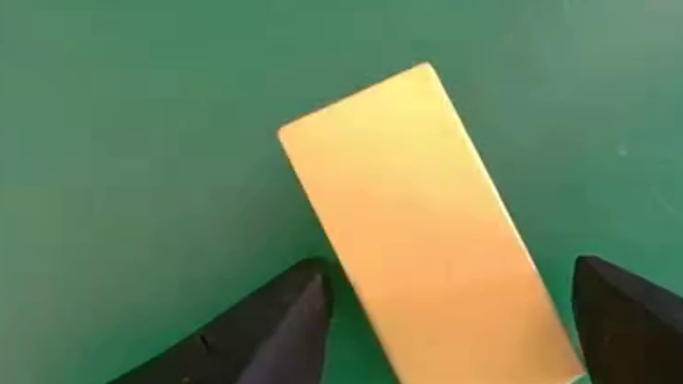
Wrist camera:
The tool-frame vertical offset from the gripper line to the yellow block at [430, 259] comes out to 0.5 in up.
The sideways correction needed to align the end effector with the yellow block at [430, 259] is 0.3 in to the left.
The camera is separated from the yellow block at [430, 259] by 3.6 in.
